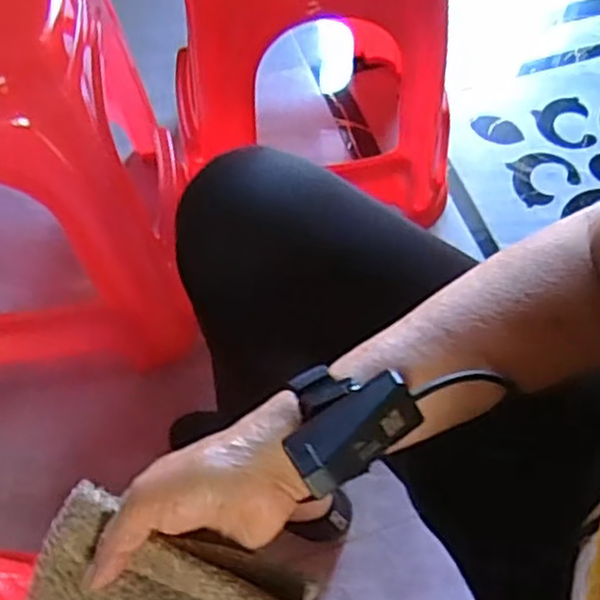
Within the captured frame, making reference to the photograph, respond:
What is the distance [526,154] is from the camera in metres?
1.159

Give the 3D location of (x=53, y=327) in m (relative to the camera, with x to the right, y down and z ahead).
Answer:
(-0.300, 0.033, 0.898)

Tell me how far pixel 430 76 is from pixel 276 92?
1.356ft

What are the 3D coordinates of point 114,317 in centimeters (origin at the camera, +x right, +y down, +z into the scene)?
(-23.2, 2.2, 92.2)

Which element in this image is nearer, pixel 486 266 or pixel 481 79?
pixel 486 266

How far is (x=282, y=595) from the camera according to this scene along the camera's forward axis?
41.4 cm

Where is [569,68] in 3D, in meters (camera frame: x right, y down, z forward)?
(0.470, -0.405, 1.249)

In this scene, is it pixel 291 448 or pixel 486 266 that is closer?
pixel 291 448

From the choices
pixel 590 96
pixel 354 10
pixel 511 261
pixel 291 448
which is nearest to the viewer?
pixel 291 448

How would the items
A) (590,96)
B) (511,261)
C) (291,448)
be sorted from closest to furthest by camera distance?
(291,448)
(511,261)
(590,96)

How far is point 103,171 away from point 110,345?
261mm

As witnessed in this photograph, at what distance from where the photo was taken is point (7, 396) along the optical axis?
37.30 inches

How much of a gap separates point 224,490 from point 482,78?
1046 mm

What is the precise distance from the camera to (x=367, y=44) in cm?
124.8

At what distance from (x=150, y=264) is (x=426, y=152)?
416 millimetres

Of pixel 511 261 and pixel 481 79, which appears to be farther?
pixel 481 79

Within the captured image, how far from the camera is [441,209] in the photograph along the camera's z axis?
1105 mm

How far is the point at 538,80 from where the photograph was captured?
124.4cm

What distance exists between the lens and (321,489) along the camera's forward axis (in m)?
0.353

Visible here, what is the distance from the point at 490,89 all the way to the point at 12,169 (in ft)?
2.736

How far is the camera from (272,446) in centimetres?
39.3

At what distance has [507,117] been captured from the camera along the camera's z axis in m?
1.204

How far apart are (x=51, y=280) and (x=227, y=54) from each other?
476 millimetres
